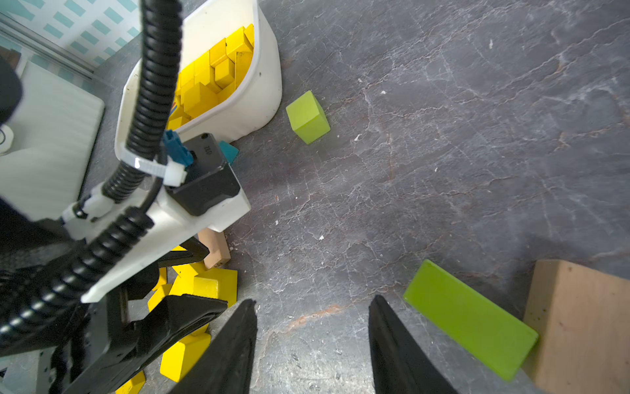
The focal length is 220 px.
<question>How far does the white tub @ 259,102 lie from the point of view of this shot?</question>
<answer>23.2 centimetres.</answer>
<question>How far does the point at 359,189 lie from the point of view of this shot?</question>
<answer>20.1 centimetres.</answer>
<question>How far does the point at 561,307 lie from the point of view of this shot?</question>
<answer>11.0 centimetres.</answer>
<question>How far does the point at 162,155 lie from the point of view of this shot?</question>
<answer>9.3 centimetres.</answer>
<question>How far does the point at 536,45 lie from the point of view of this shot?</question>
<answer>16.8 centimetres.</answer>
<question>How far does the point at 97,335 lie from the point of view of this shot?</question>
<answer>11.0 centimetres.</answer>
